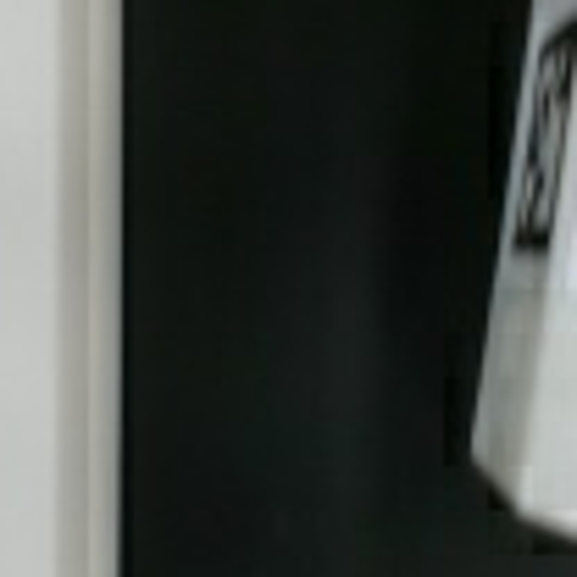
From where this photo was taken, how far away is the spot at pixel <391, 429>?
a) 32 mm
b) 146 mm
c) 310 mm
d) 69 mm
b
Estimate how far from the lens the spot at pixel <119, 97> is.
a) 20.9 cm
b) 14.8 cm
b
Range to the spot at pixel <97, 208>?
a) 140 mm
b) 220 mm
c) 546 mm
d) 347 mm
a
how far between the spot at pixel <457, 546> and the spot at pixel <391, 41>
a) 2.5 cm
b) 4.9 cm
b
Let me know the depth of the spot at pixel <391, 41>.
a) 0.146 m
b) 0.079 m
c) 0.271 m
a
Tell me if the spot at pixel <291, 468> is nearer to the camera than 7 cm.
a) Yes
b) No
b
